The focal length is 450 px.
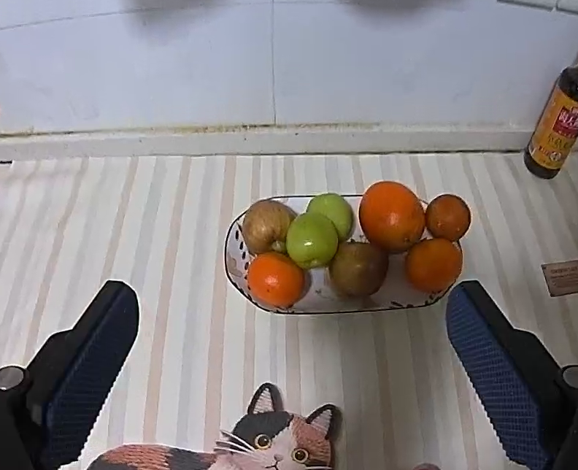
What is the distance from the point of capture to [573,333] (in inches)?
18.31

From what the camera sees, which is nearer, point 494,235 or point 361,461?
point 361,461

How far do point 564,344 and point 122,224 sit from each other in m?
0.573

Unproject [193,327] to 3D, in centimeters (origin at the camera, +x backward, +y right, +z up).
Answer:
(-48.1, -10.4, -10.4)

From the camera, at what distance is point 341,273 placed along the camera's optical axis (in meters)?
0.461

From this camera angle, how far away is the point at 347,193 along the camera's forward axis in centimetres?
58.7

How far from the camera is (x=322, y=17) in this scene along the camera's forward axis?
458 mm

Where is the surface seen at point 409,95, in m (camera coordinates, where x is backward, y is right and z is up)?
(-0.557, 0.161, 0.181)

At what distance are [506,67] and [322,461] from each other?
52.3 cm

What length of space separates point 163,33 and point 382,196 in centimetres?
31.5

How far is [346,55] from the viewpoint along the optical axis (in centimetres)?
50.2

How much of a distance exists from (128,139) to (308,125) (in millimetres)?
254

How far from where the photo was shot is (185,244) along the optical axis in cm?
54.1

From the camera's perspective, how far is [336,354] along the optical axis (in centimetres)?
46.7

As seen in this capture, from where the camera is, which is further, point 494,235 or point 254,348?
point 494,235

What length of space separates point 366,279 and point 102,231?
1.100ft

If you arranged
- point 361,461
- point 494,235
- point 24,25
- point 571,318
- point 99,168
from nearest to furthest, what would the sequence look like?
point 361,461, point 24,25, point 571,318, point 494,235, point 99,168

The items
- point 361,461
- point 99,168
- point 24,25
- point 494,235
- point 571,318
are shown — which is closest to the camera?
point 361,461

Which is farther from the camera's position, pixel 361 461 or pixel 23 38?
pixel 23 38

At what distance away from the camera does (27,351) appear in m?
0.450

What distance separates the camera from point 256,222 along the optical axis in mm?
482

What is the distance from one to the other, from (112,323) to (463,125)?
609 millimetres

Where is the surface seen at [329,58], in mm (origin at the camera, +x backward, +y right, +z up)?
(-506, 49, 211)
